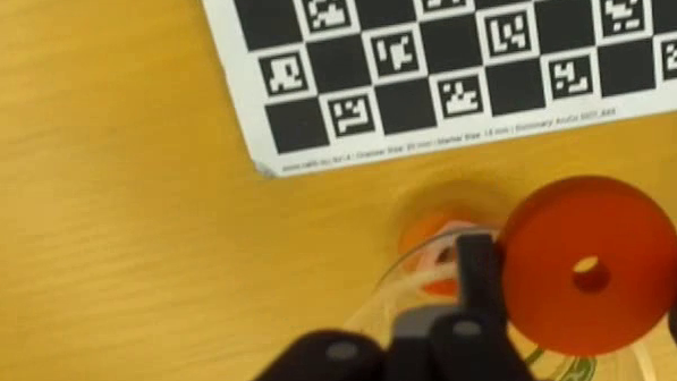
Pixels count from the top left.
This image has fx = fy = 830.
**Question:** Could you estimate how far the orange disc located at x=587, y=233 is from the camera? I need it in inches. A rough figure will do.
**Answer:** I'd estimate 6 in.

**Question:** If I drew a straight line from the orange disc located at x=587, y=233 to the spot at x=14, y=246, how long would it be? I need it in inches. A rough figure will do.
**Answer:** I'd say 10 in.

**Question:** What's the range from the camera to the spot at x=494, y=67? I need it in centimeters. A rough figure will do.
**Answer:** Around 29 cm.

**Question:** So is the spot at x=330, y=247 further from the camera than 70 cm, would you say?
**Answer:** no

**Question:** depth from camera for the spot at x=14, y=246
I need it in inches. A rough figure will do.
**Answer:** I'd say 14 in.

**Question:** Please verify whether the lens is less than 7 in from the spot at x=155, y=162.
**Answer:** no

